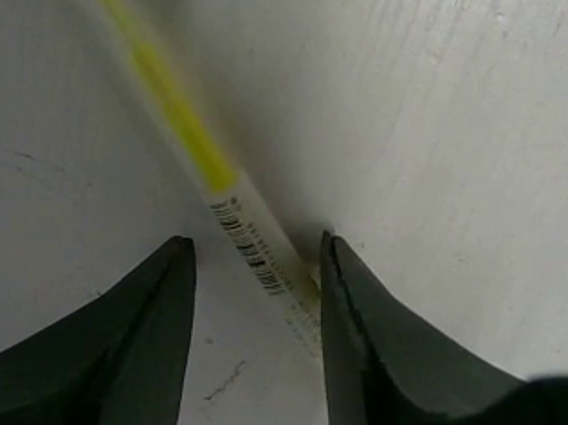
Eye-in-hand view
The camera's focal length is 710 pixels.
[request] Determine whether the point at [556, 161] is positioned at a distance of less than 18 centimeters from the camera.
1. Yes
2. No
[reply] 1
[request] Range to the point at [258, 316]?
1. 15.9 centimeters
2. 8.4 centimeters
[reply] 1
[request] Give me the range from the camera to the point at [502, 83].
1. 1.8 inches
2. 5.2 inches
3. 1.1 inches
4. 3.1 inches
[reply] 2
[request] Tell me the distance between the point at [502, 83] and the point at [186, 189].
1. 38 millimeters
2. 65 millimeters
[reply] 2
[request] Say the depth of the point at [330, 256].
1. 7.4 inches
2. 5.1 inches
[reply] 2
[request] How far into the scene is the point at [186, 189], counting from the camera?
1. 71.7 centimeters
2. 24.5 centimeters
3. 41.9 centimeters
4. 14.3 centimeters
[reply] 4
